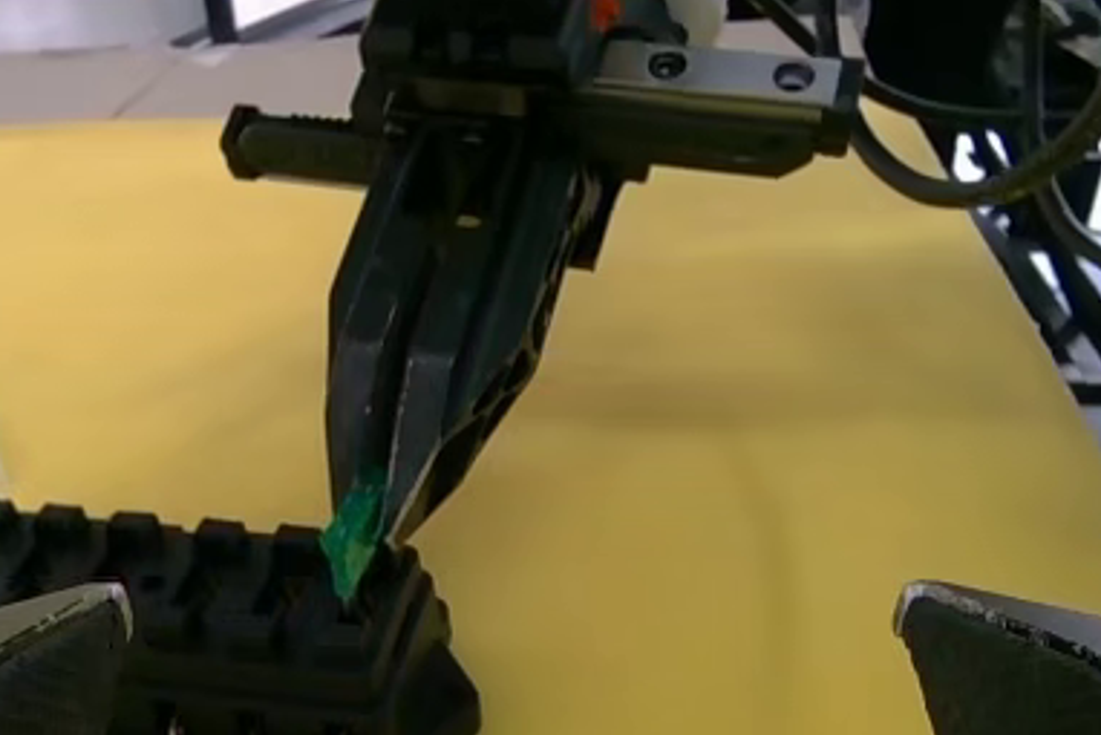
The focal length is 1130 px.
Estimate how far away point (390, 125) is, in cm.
20.3
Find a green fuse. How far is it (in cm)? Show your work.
Pixel: (353, 543)
Opposite edges: (331, 581), (379, 479)
Size in the image = √((379 - 331)² + (581 - 479)²) = 113 px
Actual size ≈ 1.9 cm
Depth = focal length × actual size / size in the image = 1130 × 1.9 / 113 = 19.0 cm
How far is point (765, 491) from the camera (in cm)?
23.9
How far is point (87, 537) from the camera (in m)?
0.189
